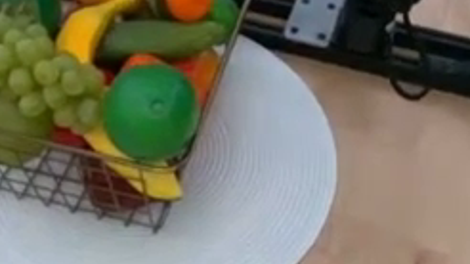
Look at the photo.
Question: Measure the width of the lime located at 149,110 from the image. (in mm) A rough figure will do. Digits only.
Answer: 63

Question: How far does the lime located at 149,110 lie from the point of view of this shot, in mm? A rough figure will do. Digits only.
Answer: 407

